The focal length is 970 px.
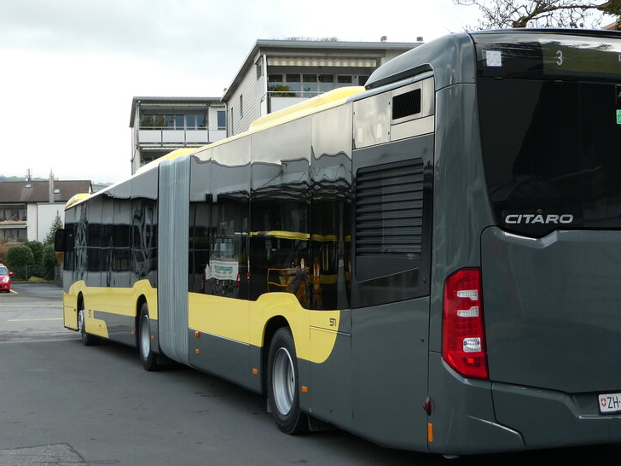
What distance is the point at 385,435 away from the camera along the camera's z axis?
697 centimetres

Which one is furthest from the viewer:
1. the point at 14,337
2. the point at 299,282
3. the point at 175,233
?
the point at 14,337

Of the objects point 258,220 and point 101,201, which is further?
point 101,201

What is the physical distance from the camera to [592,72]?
658 centimetres

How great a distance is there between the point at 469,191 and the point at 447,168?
9.1 inches

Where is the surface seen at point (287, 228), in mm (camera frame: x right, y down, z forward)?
(-215, -45, 8944)

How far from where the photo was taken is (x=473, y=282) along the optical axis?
623 cm

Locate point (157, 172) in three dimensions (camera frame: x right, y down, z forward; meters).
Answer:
(-2.28, -0.90, 14.53)

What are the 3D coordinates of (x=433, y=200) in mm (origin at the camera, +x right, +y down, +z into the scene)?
(825, -220, 6472)

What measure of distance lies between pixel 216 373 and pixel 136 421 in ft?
4.58

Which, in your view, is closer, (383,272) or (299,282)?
(383,272)

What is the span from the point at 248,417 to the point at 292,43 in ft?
124

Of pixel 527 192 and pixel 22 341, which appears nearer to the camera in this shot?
pixel 527 192

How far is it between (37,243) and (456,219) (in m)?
74.7

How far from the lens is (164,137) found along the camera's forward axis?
71.2 meters

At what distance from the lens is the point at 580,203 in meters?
6.47

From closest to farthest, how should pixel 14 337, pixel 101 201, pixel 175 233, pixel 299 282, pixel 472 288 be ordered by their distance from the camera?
1. pixel 472 288
2. pixel 299 282
3. pixel 175 233
4. pixel 101 201
5. pixel 14 337

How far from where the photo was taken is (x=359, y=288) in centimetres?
743

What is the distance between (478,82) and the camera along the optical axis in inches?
248

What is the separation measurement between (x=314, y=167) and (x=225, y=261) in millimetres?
2807

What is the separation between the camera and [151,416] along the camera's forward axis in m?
10.5

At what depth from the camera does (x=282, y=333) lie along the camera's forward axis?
909 centimetres

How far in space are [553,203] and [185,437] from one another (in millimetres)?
4421
